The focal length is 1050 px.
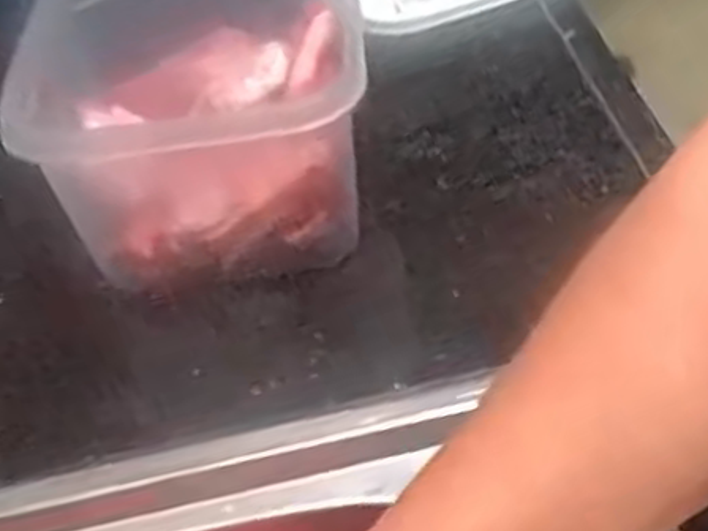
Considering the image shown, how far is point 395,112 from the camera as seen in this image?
57.4 cm

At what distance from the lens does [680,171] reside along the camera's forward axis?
307mm

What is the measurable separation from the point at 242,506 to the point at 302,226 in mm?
131

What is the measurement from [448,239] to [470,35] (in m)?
0.161

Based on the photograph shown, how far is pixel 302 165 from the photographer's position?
1.503ft

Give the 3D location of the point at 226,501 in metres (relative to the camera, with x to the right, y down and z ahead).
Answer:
(-0.051, 0.095, 0.425)

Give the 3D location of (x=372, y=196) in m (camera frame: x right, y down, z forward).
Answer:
(0.009, -0.035, 0.530)

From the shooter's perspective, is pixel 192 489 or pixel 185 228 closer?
pixel 192 489

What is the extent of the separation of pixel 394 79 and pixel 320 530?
0.903 feet

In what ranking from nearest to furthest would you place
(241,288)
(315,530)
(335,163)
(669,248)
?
1. (669,248)
2. (315,530)
3. (335,163)
4. (241,288)

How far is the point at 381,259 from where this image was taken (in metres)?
0.515

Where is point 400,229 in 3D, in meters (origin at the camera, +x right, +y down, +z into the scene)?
(0.023, -0.018, 0.519)

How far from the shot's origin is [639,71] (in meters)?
0.902

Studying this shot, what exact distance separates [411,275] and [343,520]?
0.477ft

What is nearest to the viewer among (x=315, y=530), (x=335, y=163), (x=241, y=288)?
(x=315, y=530)

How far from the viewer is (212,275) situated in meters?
0.495

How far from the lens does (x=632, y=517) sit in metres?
0.312

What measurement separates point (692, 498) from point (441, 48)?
0.362m

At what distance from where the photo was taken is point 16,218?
54.5 centimetres

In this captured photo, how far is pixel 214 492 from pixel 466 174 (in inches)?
8.43

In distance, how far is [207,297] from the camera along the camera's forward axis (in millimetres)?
507

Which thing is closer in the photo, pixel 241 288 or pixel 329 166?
pixel 329 166
